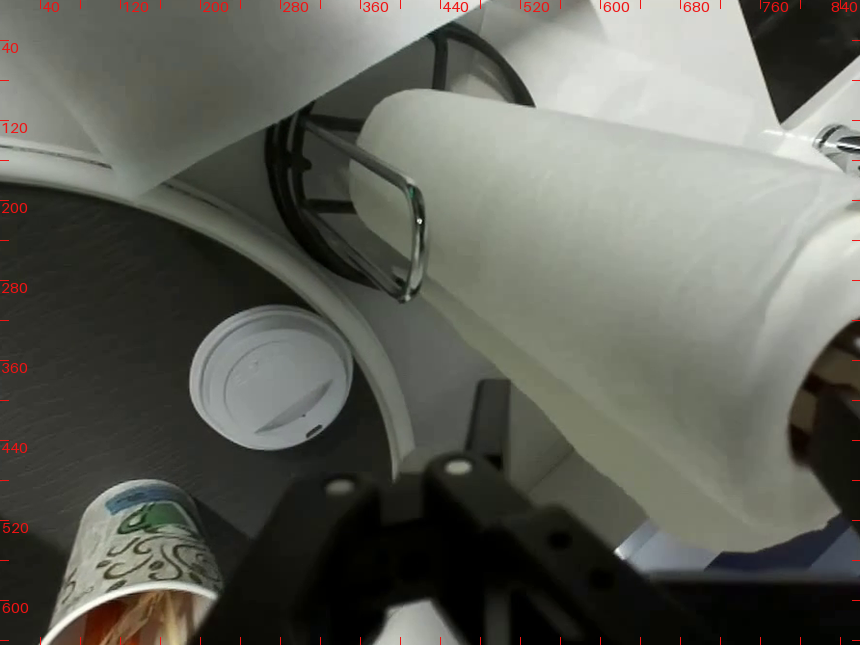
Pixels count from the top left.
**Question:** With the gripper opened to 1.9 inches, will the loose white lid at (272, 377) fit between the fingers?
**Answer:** no

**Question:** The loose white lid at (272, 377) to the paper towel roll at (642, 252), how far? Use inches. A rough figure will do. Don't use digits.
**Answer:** eleven inches

